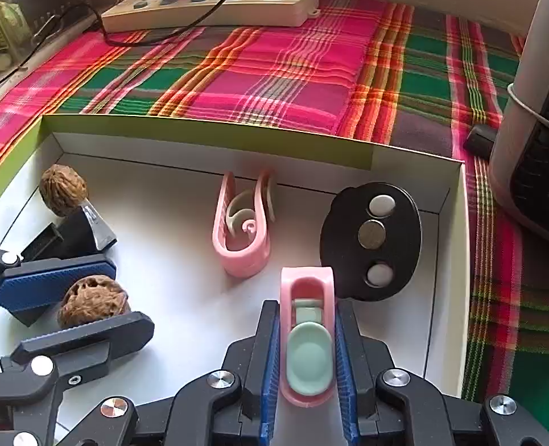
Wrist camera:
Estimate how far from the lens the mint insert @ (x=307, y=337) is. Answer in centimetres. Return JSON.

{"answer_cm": 10.4}

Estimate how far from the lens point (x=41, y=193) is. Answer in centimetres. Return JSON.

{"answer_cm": 15.5}

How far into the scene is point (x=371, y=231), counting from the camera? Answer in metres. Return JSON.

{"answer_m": 0.123}

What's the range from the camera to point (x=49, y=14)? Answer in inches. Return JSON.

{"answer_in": 15.0}

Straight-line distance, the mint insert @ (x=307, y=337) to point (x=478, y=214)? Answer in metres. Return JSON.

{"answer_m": 0.108}

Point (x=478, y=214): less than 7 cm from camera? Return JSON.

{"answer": false}

